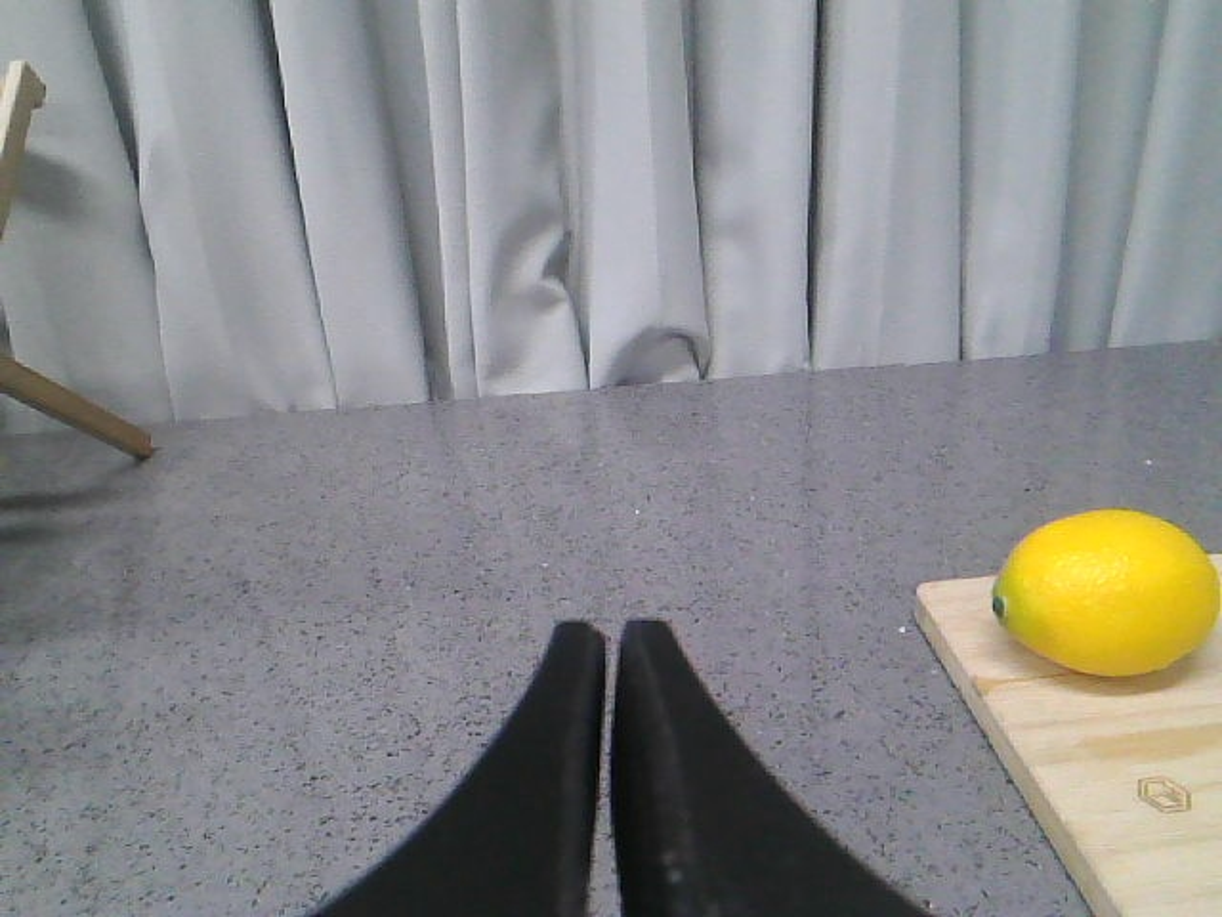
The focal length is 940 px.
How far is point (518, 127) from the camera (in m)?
0.679
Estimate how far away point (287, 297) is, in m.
0.711
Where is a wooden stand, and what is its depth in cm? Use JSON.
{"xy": [39, 383], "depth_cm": 57.3}
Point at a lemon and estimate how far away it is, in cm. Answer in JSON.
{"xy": [1106, 591], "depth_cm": 35.7}
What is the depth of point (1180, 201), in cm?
71.1
